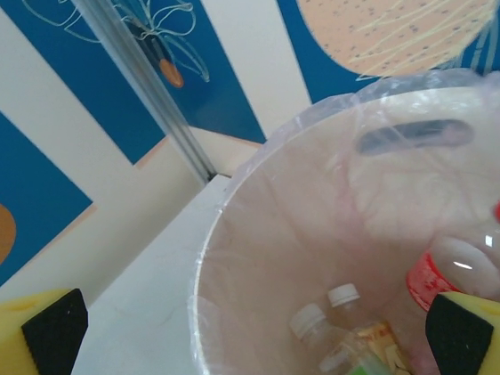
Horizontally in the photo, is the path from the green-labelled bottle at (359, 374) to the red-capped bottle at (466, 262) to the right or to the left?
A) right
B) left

A) right

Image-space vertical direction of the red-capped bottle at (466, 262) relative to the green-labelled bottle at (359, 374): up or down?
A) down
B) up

B) up

